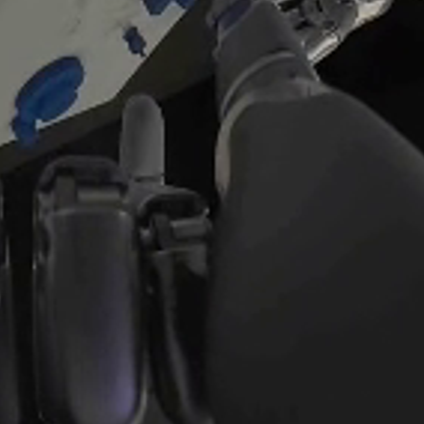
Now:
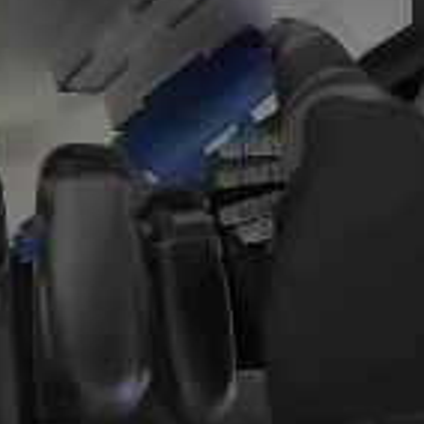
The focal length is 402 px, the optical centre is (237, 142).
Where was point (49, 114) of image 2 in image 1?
out of view
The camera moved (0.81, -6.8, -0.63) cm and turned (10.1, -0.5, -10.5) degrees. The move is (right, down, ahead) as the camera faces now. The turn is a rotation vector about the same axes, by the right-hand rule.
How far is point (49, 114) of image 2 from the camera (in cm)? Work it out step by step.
Match in image 1: out of view, so can't triangulate
Depth by eye ≈ 16.5 cm
